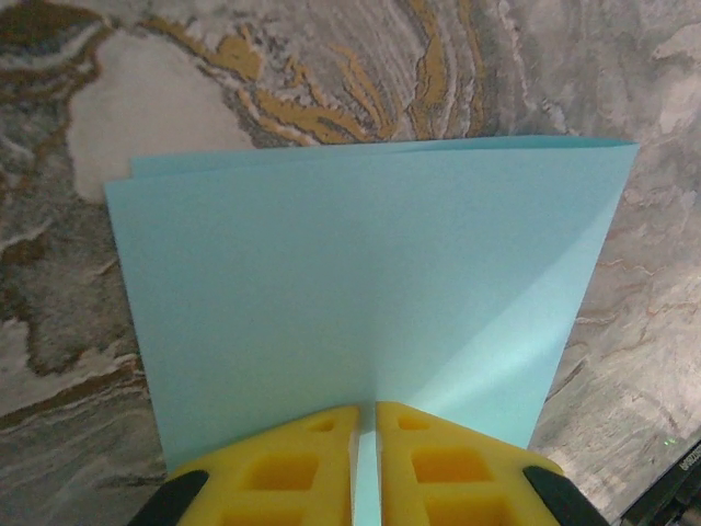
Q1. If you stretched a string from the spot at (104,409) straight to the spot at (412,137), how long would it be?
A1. 6.2 cm.

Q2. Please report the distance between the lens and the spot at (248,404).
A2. 7.3 cm.

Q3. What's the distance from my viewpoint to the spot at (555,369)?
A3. 13.2 cm.

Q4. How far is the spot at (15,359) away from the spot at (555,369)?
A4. 13.3 cm.

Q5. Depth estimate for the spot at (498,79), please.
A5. 7.6 cm.

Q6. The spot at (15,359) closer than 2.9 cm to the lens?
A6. No.

